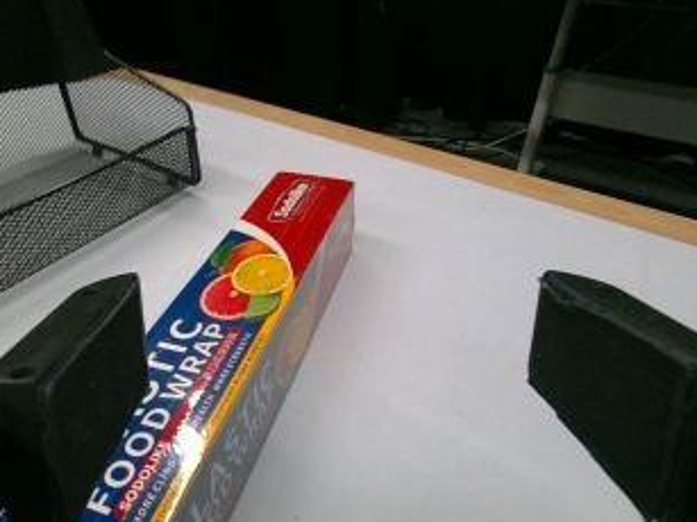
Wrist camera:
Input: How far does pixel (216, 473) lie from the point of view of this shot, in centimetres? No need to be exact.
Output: About 18 centimetres
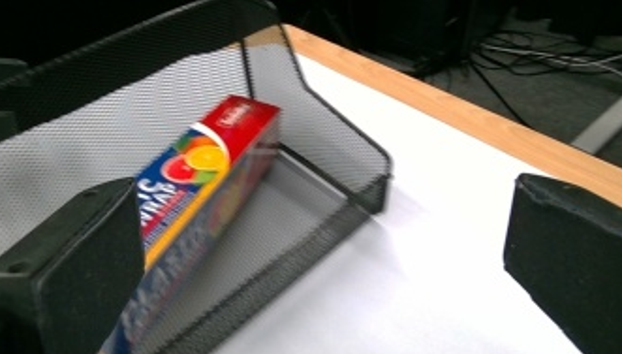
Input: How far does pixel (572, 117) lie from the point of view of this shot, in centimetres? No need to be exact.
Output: About 148 centimetres
